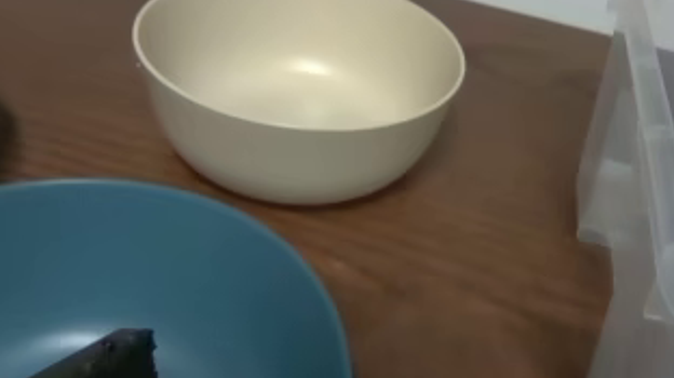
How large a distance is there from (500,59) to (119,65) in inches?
10.15

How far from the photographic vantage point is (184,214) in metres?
0.287

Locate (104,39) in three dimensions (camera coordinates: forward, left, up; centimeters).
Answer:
(47.3, 14.4, 9.6)

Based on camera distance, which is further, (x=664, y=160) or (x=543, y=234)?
(x=543, y=234)

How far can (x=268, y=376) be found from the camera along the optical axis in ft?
0.885

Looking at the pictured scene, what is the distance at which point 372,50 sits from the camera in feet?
1.415

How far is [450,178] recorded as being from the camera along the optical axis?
39.6 centimetres

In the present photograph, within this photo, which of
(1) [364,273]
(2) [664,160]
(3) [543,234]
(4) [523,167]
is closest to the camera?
(2) [664,160]

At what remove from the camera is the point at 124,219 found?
289 millimetres

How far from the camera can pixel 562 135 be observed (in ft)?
1.446

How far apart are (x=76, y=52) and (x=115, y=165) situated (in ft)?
0.374

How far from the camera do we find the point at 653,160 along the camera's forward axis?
19.8 cm

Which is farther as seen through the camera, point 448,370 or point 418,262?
point 418,262

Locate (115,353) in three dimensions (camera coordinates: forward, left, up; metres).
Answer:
(0.095, 0.026, -0.020)

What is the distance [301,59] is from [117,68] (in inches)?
4.26

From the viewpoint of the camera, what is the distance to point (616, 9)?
0.305 meters

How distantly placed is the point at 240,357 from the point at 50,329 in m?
0.072

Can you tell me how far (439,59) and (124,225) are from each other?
18.6 centimetres

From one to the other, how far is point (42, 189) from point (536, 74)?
34.3cm

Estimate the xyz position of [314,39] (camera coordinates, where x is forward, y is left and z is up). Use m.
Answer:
(0.443, 0.013, 0.093)

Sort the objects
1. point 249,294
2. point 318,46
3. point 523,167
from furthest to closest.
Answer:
point 318,46 > point 523,167 > point 249,294

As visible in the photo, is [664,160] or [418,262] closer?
[664,160]

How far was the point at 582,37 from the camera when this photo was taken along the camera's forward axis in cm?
55.7
